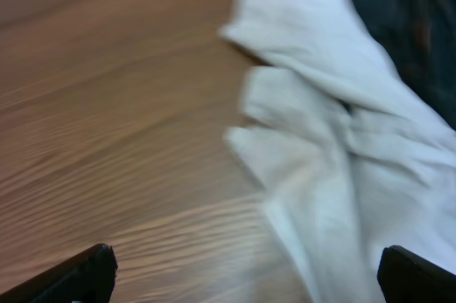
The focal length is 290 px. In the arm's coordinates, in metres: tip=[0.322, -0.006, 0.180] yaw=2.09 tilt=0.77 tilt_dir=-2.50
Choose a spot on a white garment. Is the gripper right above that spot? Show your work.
White garment: pixel (346, 166)
Going straight down, the gripper lands at: (270, 257)
Error right in the image ≈ 0.073 m
Error up in the image ≈ 0.081 m
Image right, in the arm's axes = (cos(yaw), sin(yaw)) = (cos(2.09), sin(2.09)) = (-0.496, 0.868)
Image up, in the arm's axes = (-sin(yaw), cos(yaw)) = (-0.868, -0.496)
Move = error right × image right + error up × image up = 0.073 × (-0.496, 0.868) + 0.081 × (-0.868, -0.496) = (-0.107, 0.023) m
Target = tip + move = (0.322, -0.006) + (-0.107, 0.023) = (0.215, 0.017) m
Length of the move = √((-0.107)² + 0.023²) = 0.109 m
Lined up (within 0.02 m)? 0.109 ≥ 0.02, so no
